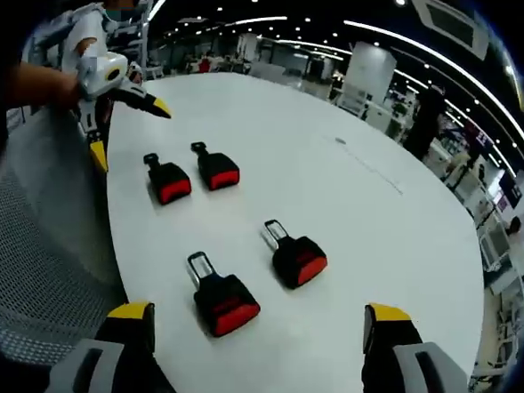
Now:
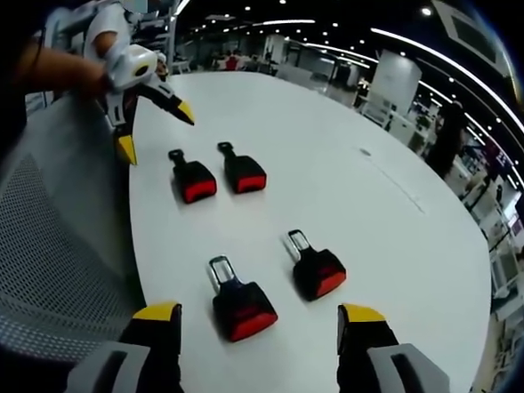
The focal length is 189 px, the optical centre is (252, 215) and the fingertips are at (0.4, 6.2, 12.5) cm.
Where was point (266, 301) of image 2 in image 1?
[247, 293]
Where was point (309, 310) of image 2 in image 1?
[291, 299]
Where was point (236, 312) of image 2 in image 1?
[218, 306]
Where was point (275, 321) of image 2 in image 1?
[258, 312]
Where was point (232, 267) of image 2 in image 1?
[210, 261]
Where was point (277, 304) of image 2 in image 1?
[258, 295]
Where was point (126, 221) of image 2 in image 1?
[106, 227]
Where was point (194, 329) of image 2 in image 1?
[177, 326]
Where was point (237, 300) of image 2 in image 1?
[218, 294]
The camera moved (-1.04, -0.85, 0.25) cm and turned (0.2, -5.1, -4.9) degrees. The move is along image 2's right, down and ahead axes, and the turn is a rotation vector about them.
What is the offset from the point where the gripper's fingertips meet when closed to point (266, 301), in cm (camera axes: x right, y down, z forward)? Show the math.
In image 1: (247, 293)
Lens distortion: too large to triangulate
Depth by eye ~ 16.8 cm
Right of the camera ~ 1.4 cm
Down from the camera ~ 8.3 cm
From the fingertips = (right, down, depth) - fingertips = (1.4, 8.3, 16.8) - (0.4, 6.2, 12.5) = (1.0, 2.1, 4.3) cm
Is that point where the fingertips would close? no
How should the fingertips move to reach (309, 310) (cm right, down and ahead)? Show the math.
In image 1: (291, 299)
Lens distortion: too large to triangulate
Depth by eye ~ 18.8 cm
Right of the camera ~ 6.5 cm
Down from the camera ~ 10.8 cm
From the fingertips = (right, down, depth) - fingertips = (6.5, 10.8, 18.8) - (0.4, 6.2, 12.5) = (6.1, 4.6, 6.3) cm
Is that point where the fingertips would close? no
